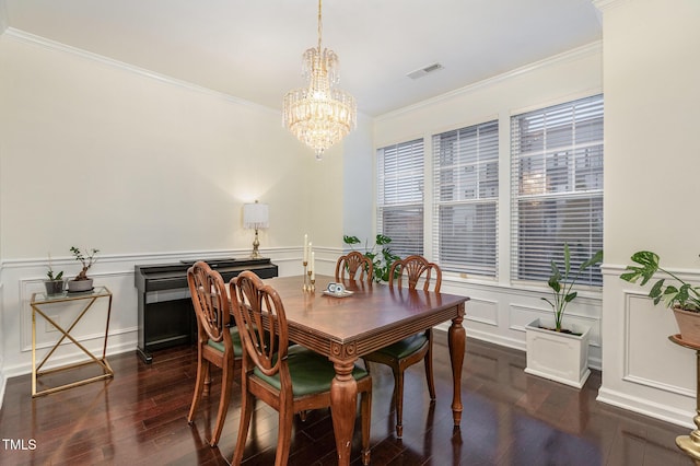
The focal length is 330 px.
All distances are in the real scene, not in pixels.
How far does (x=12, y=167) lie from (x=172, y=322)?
6.42 feet

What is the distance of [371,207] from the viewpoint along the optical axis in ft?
16.7

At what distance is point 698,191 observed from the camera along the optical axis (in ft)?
7.08

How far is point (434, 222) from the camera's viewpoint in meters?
4.34

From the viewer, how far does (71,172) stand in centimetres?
315

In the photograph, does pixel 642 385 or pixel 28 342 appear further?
pixel 28 342

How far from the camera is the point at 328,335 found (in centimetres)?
154

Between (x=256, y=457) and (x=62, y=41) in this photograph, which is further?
(x=62, y=41)

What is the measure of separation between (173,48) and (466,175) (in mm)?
3376

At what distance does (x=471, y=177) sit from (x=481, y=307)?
155 centimetres

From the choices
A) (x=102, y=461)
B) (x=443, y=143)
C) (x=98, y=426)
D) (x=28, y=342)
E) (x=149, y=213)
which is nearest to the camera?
(x=102, y=461)

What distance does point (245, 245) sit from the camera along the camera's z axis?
14.5 feet

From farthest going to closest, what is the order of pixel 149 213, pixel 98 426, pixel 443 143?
1. pixel 443 143
2. pixel 149 213
3. pixel 98 426

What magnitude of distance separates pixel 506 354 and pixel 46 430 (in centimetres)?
378

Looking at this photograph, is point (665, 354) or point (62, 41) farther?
point (62, 41)

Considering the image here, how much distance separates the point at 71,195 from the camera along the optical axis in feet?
10.3

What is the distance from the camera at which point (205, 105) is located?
13.1 ft

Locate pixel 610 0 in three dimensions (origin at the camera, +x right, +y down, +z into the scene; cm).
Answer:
(193, -172, 245)

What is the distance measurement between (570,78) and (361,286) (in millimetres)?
2854

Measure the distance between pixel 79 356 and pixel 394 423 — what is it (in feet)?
9.97

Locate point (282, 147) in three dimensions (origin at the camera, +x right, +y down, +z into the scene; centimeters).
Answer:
(-98, -125, 482)

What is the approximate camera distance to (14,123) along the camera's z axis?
2877 millimetres

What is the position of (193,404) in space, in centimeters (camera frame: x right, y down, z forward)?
(-103, 113, 218)
